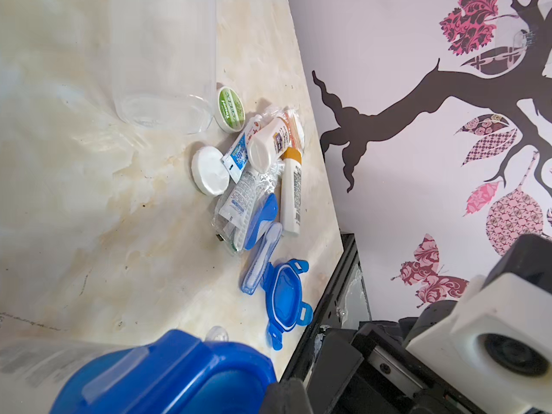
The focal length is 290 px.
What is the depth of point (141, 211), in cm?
22.4
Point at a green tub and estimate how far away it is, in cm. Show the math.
Position in the image: (230, 108)
Edge pixels: (227, 132), (233, 89)
Size in pixels = √((233 - 227)² + (132 - 89)²) = 43 px
True size ≈ 5.1 cm
Distance from the camera = focal length × true size / size in pixels = 290 × 5.1 / 43 = 34.4 cm
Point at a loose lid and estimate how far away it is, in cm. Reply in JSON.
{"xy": [284, 297], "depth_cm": 40.2}
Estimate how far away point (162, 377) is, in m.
0.08
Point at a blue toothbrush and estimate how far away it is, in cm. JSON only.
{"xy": [260, 257], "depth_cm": 34.4}
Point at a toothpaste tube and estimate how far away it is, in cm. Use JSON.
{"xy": [236, 157], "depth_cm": 31.3}
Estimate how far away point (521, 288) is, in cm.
9.1
